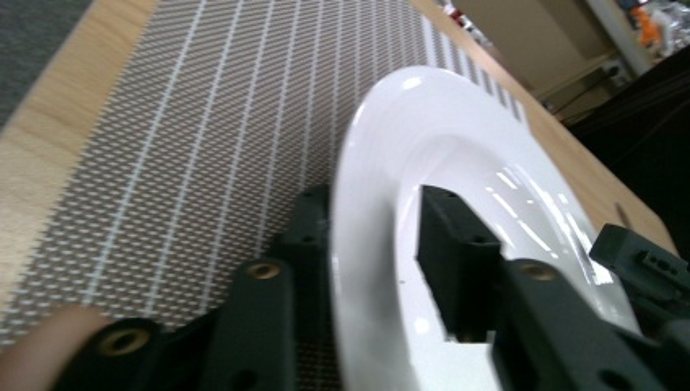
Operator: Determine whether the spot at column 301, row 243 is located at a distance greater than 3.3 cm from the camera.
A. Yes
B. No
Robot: A.
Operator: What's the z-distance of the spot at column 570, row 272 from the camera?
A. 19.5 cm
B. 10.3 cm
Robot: A.
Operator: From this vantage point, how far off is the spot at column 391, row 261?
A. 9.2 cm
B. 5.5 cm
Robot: A.
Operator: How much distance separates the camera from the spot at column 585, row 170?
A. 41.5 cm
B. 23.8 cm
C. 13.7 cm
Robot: A.
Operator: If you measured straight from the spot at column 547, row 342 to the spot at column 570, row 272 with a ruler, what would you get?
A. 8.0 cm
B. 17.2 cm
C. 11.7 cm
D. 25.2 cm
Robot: B.
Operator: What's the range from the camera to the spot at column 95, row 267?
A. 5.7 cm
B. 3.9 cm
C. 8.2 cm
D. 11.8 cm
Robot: C.
